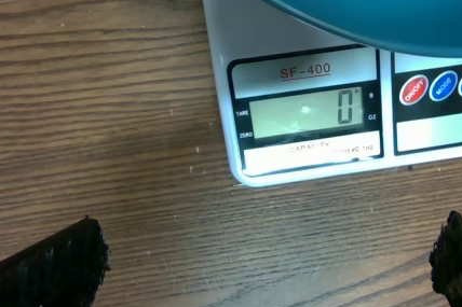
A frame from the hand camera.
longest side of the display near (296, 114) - 5.1 centimetres
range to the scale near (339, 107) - 16.3 centimetres
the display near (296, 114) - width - 1.8 centimetres
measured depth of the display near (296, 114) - 16.2 centimetres
